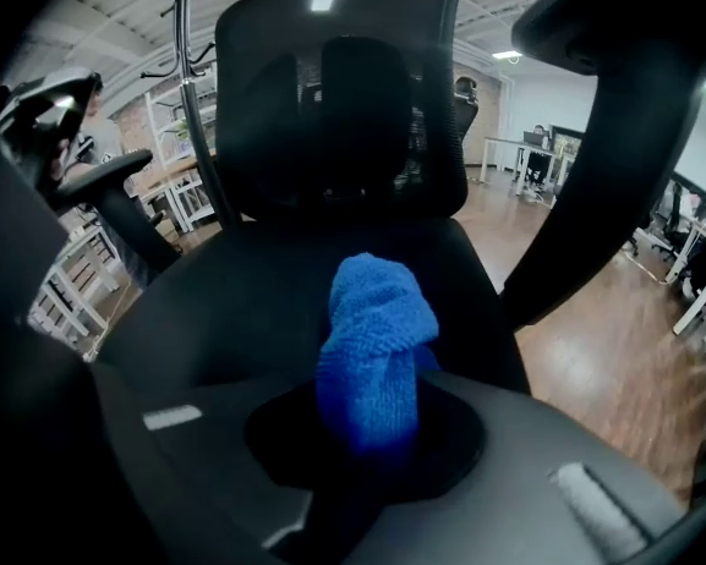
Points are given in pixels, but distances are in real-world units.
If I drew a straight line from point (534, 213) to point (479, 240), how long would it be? around 1205 millimeters
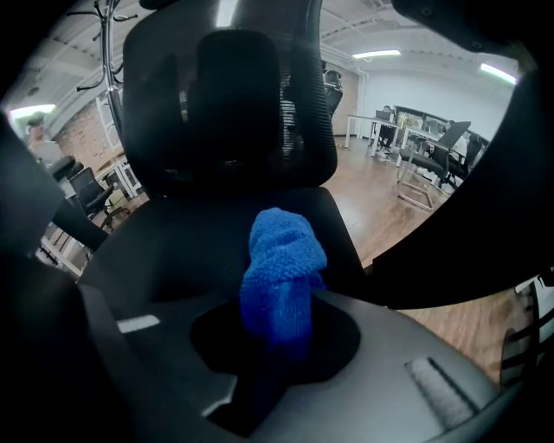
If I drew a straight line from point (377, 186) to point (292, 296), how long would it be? around 1749 millimeters
